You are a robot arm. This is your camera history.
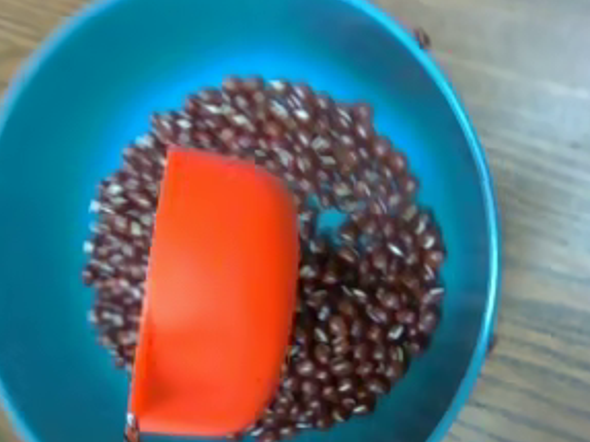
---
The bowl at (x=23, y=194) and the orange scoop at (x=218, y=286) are 0.14 metres apart.
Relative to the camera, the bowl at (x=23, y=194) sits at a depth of 0.23 metres.
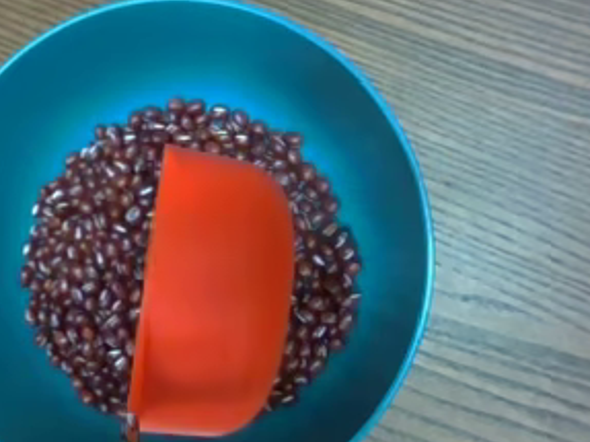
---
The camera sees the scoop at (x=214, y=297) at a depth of 0.11 metres.
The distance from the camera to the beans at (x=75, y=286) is 0.25 metres.
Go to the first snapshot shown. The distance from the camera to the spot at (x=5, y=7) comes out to 0.34 metres.
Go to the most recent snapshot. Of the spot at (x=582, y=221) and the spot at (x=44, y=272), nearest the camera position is the spot at (x=44, y=272).
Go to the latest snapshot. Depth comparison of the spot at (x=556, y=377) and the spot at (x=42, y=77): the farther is the spot at (x=556, y=377).
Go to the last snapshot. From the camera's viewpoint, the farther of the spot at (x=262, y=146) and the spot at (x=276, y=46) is the spot at (x=262, y=146).
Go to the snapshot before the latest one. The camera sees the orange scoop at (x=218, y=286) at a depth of 0.12 metres.
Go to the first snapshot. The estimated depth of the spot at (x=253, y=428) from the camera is 0.24 metres.
